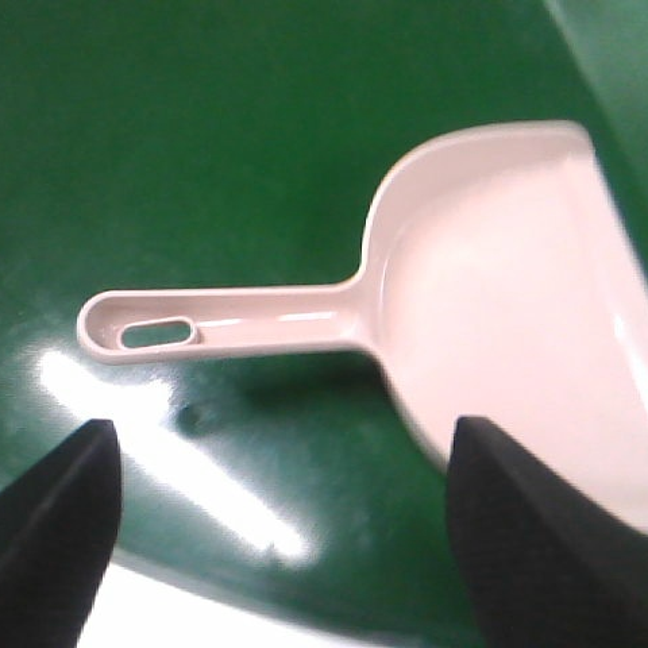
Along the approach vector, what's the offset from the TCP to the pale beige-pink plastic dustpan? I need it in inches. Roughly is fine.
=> roughly 10 inches
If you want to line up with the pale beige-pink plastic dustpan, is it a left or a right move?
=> right
